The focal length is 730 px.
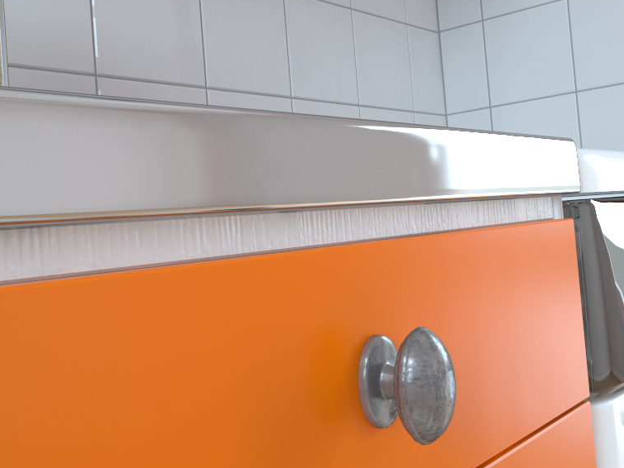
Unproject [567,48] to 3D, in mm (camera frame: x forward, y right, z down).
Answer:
(1412, 503, -365)

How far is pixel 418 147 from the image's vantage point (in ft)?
0.99

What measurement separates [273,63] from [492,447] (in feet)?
3.16

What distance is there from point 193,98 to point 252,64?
0.47ft

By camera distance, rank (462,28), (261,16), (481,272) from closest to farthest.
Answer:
(481,272), (261,16), (462,28)

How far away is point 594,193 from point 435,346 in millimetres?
872

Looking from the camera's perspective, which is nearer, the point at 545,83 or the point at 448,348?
the point at 448,348

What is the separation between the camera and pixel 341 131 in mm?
266

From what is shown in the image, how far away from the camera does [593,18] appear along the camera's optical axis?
4.51 ft

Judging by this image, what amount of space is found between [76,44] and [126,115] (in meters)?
0.81

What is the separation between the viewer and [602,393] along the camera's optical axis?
44cm

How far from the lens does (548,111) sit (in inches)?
57.0

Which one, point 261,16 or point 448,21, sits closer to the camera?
point 261,16

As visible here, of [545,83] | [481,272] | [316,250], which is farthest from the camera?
[545,83]

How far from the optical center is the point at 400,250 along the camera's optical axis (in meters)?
0.29

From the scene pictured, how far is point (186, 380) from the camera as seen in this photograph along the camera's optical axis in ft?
0.69

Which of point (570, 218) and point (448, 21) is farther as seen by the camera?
point (448, 21)

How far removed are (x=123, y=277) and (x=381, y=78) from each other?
130cm

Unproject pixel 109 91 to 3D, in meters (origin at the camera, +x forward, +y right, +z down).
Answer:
(0.97, -0.27, -0.19)

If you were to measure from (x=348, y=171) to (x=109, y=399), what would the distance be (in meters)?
0.12

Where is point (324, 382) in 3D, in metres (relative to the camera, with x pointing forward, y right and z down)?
(0.25, 0.00, 0.05)

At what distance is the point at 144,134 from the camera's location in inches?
7.9

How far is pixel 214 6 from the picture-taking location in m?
1.12
